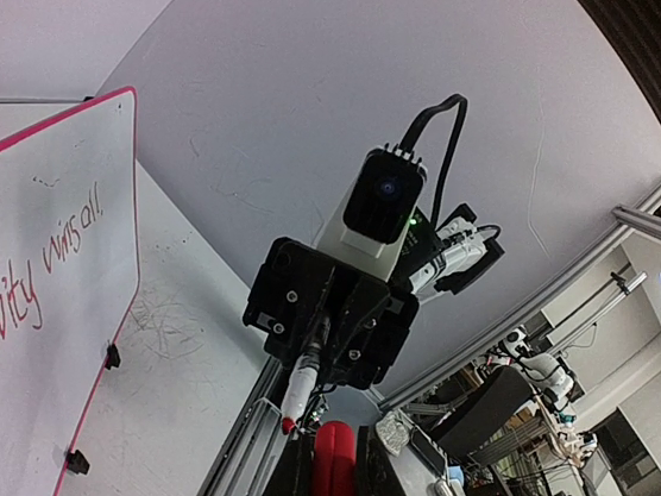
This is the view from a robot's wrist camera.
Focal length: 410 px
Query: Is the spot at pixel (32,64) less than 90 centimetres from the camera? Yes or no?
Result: yes
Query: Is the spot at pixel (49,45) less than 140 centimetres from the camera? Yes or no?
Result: yes
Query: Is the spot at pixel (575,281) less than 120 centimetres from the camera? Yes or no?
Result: yes
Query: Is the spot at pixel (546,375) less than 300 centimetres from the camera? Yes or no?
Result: yes
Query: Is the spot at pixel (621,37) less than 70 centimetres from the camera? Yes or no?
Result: no
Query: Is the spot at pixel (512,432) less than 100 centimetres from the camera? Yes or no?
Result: no
